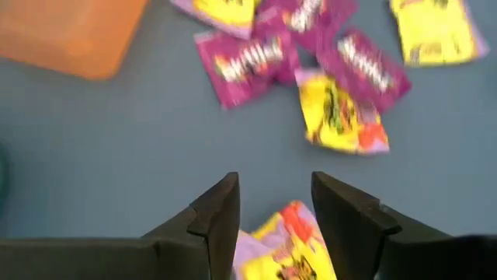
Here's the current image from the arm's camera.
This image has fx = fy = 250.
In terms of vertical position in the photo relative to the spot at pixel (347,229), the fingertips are further up.
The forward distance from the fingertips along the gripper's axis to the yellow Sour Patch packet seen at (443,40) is 0.166 m.
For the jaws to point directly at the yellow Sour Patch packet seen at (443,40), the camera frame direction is up.
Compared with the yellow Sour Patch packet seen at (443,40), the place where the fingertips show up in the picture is lower.
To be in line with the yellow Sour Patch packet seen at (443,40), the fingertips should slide 0.177 m right.
